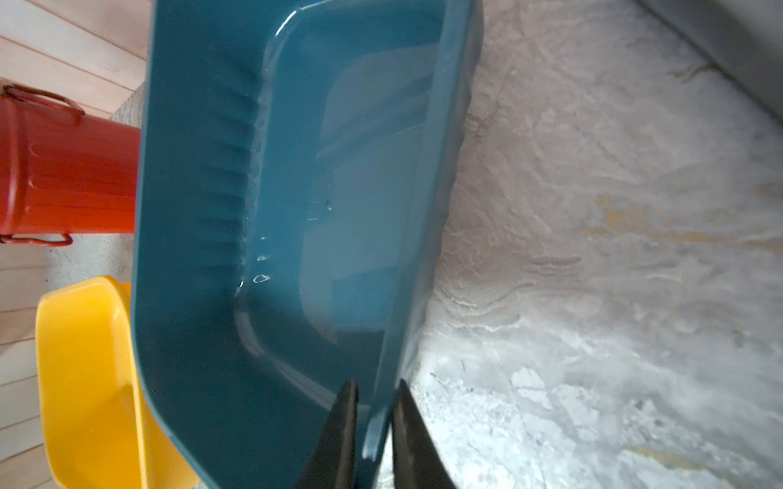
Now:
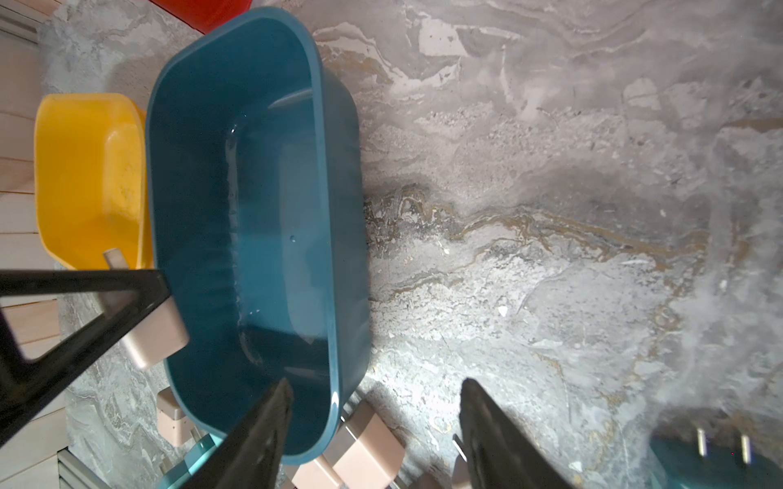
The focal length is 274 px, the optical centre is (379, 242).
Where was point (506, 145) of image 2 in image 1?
hidden
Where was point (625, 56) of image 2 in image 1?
[511, 342]
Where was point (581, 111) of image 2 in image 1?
[478, 391]
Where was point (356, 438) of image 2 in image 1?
out of view
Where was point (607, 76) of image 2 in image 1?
[498, 360]
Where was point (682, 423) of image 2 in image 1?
out of view
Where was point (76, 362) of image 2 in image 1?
moved
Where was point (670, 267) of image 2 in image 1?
out of view
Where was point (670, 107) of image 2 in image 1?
[569, 414]
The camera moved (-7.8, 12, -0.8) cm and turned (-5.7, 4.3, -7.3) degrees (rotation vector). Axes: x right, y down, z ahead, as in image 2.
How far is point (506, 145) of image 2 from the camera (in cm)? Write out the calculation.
In image 1: hidden, so can't triangulate
Depth by eye: about 15.9 cm
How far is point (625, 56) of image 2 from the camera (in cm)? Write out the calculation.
In image 1: (511, 342)
Lens distortion: small, but non-square pixels can throw off triangulation
Depth by eye: about 13.4 cm
